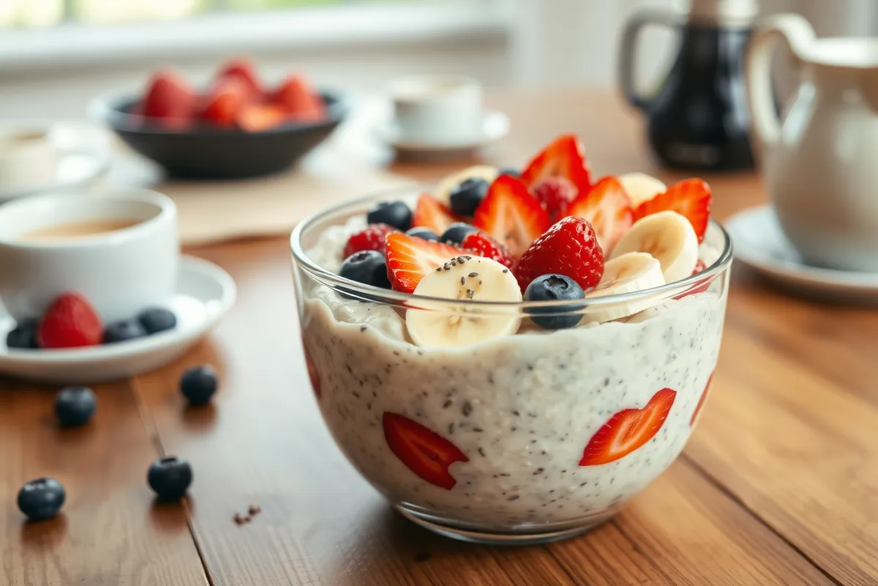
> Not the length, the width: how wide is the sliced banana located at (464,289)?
Approximately 3.8 cm.
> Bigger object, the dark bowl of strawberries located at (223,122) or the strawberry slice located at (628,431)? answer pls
The dark bowl of strawberries.
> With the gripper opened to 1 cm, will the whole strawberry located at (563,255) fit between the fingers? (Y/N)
N.
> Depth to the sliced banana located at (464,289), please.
Approximately 47.2 cm.
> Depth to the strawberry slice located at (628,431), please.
Approximately 47.7 cm.
